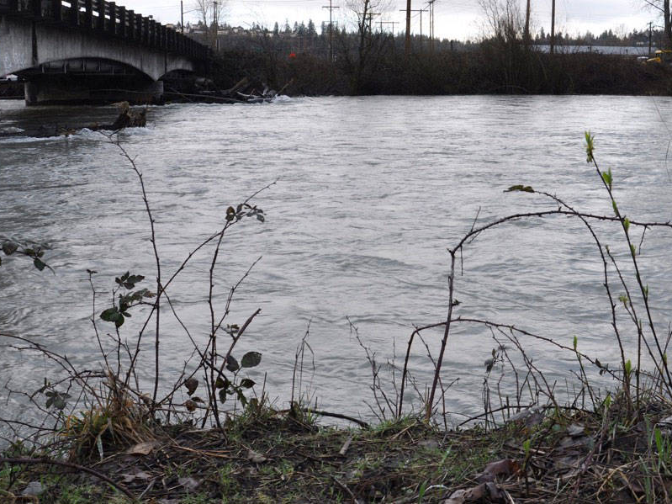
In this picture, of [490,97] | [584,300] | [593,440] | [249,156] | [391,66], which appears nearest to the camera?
[593,440]

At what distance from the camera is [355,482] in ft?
8.16

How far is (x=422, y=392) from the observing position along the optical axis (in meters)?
3.95

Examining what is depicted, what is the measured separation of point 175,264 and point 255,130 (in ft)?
43.9

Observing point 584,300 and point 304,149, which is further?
point 304,149

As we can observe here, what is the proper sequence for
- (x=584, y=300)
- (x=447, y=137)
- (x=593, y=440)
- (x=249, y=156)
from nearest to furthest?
(x=593, y=440)
(x=584, y=300)
(x=249, y=156)
(x=447, y=137)

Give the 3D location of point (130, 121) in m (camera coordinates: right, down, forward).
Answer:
(-4.45, -2.84, 20.57)

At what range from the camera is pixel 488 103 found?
3250 cm

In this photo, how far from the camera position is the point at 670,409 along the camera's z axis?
2762 millimetres

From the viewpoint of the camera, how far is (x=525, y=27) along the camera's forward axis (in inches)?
1710

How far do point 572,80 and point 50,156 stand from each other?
3346cm

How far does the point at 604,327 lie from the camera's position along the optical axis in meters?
4.91

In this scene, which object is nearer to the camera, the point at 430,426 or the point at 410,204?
the point at 430,426

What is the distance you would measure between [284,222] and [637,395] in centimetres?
572

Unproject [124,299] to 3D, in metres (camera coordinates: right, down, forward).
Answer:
(-0.67, 0.15, 3.00)

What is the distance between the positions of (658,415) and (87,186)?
355 inches

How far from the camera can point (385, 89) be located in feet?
153

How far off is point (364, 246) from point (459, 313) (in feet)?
6.56

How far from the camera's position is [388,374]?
4271 millimetres

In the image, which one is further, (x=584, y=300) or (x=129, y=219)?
(x=129, y=219)

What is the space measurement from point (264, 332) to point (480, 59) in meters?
41.5

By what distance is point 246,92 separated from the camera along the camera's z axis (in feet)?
134

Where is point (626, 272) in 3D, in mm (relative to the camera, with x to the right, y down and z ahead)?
(1979, 138, 6211)
